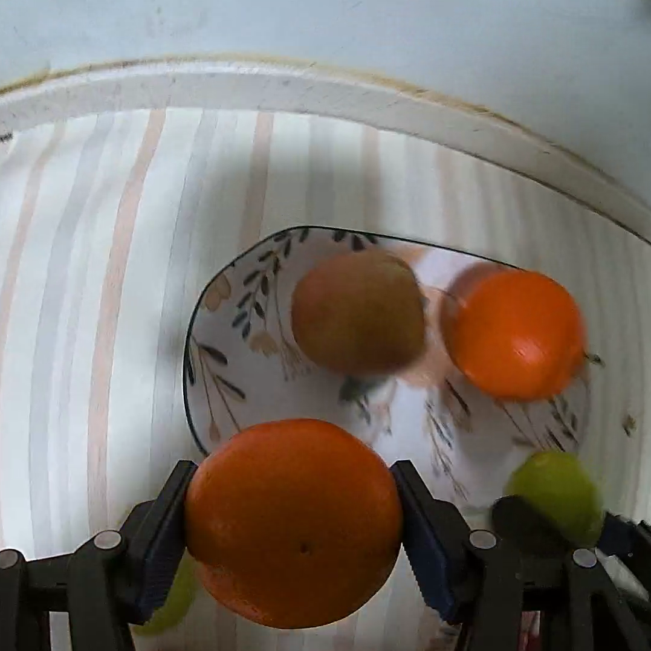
With image x growing to the right, if the target is the green apple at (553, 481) and the gripper is at the brown fruit at (358, 306), is the error (target x minus gripper x) positive or negative?
Positive.
When rendering a z-buffer whose values increase with distance from the camera, which has the larger value, the orange at (294, 517) or the green apple?
The green apple.
Suppose the image is rotated 180 degrees. Which of the orange at (294, 517) or the brown fruit at (358, 306) would end up nearer the top edge?
The orange.
If they were matching objects, which would take up more pixels in this wrist-camera shot, the green apple or the orange at (294, 517)?
The orange.
In a coordinate system for this image where y increases upward, would the brown fruit at (358, 306) get a higher y value than the green apple?
Yes.
